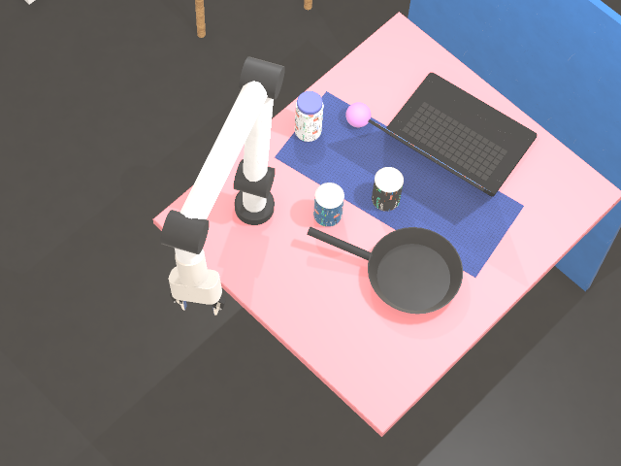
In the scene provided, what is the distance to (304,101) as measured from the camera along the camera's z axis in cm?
353.4

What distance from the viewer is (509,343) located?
417.8cm

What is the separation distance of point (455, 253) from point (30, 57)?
5.976 feet

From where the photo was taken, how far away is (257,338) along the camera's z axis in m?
4.157

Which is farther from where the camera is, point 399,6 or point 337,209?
point 399,6

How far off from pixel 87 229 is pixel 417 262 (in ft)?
4.138

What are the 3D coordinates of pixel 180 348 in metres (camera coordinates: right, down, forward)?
(-0.389, 0.345, 4.134)

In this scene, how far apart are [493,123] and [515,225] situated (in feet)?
0.990

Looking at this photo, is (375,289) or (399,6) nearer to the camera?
(375,289)

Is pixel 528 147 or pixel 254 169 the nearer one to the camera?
pixel 254 169

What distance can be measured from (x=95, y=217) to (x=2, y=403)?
25.87 inches

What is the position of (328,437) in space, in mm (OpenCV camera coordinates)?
(52, 597, 4024)

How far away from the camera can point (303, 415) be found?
405.2cm

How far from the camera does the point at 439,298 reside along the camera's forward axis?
345.5cm

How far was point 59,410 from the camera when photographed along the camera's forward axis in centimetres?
403.4

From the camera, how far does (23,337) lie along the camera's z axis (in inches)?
162.69

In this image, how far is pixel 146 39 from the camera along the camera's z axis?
15.188ft
